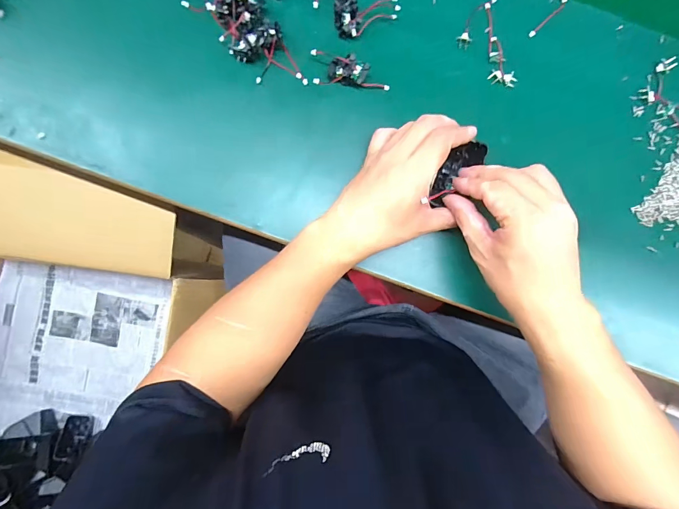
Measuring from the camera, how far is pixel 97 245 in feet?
1.985

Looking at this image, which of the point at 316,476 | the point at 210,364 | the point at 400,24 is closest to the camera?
the point at 316,476

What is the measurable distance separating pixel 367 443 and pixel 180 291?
1.239ft

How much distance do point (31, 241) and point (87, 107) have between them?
0.335 meters

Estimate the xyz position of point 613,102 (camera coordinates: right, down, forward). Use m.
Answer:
(0.292, -0.163, 0.383)

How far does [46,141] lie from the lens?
0.371 metres

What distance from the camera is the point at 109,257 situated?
61.7 centimetres

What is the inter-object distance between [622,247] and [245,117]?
1.434ft

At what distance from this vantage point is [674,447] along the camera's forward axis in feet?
0.954

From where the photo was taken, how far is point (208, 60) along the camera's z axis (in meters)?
0.371

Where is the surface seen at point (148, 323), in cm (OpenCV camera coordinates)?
(-33.8, 12.2, 63.7)

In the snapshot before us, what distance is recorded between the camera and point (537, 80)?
38.8cm

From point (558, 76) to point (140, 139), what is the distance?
0.449m

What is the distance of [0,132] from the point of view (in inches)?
14.59

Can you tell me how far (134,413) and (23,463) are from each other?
566 mm

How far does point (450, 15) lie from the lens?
373 millimetres

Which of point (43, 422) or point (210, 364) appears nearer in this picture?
point (210, 364)

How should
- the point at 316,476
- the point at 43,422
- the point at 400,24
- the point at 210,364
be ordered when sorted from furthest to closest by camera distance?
the point at 43,422, the point at 400,24, the point at 210,364, the point at 316,476

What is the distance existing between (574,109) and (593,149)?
4.8cm

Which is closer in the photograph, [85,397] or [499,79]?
[499,79]

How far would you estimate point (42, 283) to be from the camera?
0.624 metres

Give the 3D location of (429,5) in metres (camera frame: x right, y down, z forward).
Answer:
(0.094, -0.259, 0.373)

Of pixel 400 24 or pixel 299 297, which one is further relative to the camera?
pixel 400 24
